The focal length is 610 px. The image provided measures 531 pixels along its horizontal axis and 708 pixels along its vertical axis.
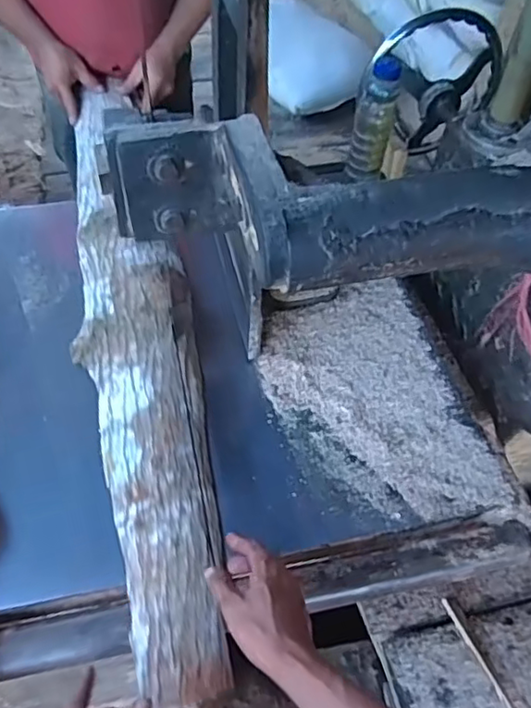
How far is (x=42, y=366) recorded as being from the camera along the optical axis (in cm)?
79.8

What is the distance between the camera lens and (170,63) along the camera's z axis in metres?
1.19

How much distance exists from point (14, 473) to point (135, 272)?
12.49 inches

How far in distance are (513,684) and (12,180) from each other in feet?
7.43

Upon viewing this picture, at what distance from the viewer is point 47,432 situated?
0.74 metres

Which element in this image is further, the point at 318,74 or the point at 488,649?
the point at 318,74

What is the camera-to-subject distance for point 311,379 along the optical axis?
0.80 metres

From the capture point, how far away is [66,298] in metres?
0.88

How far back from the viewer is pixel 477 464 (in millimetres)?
738

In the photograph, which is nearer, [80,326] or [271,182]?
[271,182]

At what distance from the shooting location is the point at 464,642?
829mm

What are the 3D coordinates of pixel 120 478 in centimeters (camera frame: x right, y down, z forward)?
(-16.6, 14.2, 69.4)

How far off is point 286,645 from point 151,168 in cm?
40.5

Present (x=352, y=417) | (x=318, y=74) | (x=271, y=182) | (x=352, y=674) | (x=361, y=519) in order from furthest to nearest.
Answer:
(x=318, y=74)
(x=352, y=674)
(x=352, y=417)
(x=361, y=519)
(x=271, y=182)

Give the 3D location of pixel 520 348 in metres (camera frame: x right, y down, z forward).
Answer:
(0.330, -0.007, 0.796)

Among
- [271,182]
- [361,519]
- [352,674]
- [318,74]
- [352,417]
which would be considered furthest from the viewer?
[318,74]

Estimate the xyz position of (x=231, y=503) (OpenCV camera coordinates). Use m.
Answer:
(-0.039, 0.170, 0.690)

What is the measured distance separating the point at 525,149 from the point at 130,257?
22.54 inches

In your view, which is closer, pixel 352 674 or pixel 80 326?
pixel 80 326

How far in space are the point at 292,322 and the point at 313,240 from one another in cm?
48.5

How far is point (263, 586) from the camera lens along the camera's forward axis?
0.54 m

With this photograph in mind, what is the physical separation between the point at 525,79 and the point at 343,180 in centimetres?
33.4

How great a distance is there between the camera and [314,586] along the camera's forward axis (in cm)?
64.7
